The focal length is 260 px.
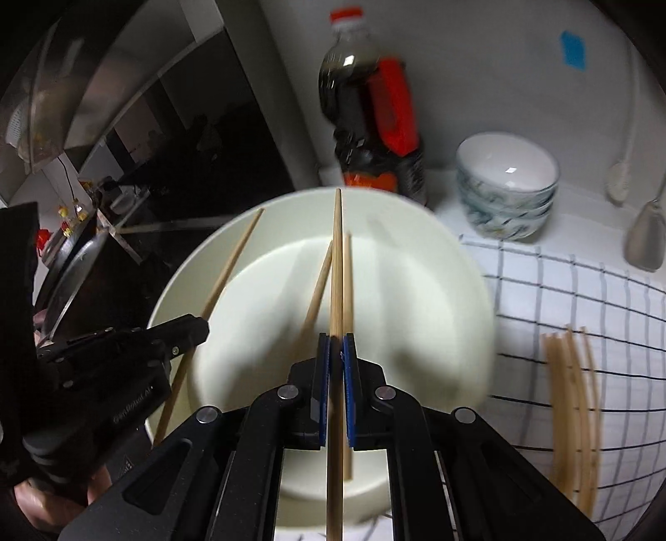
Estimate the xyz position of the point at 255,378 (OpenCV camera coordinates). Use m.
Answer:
(-0.070, 0.083, 0.208)

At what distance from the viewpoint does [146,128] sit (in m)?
0.294

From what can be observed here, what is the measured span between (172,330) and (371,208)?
19.8 cm

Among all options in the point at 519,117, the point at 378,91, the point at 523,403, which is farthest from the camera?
the point at 519,117

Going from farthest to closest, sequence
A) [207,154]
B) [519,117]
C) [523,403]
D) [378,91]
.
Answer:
[207,154] > [519,117] > [378,91] > [523,403]

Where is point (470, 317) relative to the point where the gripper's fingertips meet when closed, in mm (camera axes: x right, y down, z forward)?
(93, -13, 29)

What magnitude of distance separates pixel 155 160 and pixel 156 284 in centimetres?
25.0

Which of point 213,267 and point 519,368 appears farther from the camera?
point 213,267

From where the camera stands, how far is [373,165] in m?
0.232

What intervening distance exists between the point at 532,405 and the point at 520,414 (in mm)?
14

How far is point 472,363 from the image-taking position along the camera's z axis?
0.471 ft

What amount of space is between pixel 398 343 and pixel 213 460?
168 mm

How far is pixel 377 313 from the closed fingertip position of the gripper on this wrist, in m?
0.097

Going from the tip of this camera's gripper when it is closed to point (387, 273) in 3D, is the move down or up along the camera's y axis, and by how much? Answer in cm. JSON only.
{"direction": "up", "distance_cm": 4.7}

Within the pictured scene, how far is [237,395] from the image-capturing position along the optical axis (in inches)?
7.92

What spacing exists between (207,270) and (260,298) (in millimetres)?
71

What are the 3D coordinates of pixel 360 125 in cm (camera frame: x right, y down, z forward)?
(2.5, -15.1, 21.0)

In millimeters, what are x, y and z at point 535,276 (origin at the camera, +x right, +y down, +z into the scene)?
(205, -8, 203)

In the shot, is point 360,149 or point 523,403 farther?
point 360,149

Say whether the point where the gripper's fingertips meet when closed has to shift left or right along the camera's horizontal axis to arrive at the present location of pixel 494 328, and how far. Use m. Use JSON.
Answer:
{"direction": "right", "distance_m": 0.091}

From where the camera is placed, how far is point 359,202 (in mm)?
239

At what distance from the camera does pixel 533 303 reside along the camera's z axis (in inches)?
7.69

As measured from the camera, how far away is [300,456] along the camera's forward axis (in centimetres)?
16.1

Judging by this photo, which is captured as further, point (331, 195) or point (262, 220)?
point (262, 220)

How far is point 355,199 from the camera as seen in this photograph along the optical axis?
0.240m

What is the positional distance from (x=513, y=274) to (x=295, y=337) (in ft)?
0.732

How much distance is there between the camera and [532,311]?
0.193 metres
